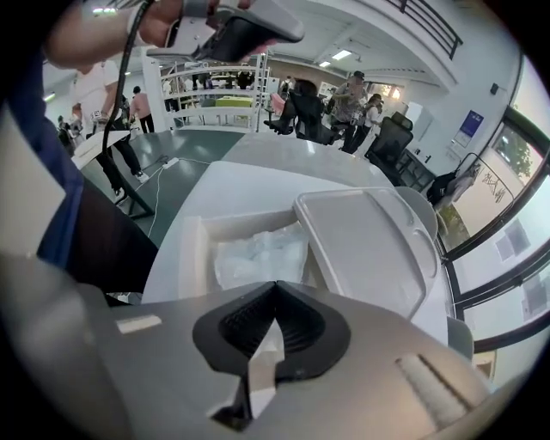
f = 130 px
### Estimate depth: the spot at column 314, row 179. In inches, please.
12.6 inches.

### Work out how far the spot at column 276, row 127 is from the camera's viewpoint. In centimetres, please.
213.1 centimetres.

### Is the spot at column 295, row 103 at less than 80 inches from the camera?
Yes.

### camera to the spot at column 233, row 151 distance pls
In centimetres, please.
33.6 centimetres.

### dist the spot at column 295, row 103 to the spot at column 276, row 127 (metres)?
1.081 metres.

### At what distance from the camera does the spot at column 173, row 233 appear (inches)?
6.9 inches.

